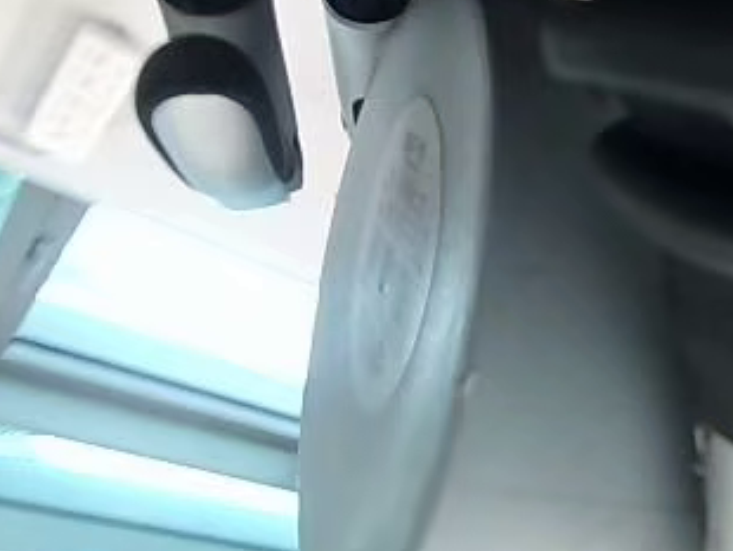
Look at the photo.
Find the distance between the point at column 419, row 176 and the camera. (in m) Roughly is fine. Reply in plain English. Around 0.09 metres.
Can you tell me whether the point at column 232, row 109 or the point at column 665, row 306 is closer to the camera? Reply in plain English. It looks like the point at column 665, row 306 is nearer.
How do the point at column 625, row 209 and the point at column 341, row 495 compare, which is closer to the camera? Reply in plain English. the point at column 625, row 209
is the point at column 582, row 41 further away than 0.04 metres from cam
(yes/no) Yes
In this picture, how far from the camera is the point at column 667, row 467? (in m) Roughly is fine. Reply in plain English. 0.07 metres.
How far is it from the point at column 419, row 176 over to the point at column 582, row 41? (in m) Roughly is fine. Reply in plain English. About 0.04 metres apart.
